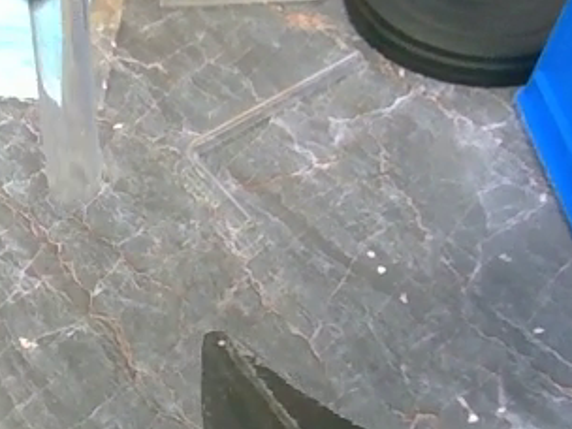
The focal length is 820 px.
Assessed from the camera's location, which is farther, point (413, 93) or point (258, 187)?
point (413, 93)

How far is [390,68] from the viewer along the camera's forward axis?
376 millimetres

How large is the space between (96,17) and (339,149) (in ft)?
0.43

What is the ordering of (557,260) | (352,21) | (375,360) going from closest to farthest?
1. (375,360)
2. (557,260)
3. (352,21)

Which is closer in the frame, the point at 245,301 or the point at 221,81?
the point at 245,301

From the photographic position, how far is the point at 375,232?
0.32 metres

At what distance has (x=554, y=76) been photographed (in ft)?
1.12

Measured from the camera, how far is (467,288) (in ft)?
1.03

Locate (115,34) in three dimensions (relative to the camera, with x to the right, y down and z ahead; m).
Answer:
(-0.078, -0.083, 0.371)

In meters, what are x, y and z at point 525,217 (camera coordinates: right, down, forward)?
(0.087, 0.002, 0.336)

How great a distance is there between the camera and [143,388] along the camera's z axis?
27.4cm

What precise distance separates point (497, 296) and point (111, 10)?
0.21 metres

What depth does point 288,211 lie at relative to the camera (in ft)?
1.06

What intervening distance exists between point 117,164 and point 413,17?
0.14 m

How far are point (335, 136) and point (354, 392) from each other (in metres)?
0.11

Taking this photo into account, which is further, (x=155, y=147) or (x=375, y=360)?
(x=155, y=147)

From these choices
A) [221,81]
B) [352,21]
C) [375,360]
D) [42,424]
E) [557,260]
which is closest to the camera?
[42,424]

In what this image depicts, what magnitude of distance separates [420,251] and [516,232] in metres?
0.04

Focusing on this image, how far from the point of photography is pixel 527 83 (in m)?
0.38

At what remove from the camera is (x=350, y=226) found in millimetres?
324

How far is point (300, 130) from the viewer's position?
1.149ft

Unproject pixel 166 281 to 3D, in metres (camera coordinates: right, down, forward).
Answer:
(-0.044, 0.025, 0.300)

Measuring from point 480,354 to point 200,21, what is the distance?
0.19 metres
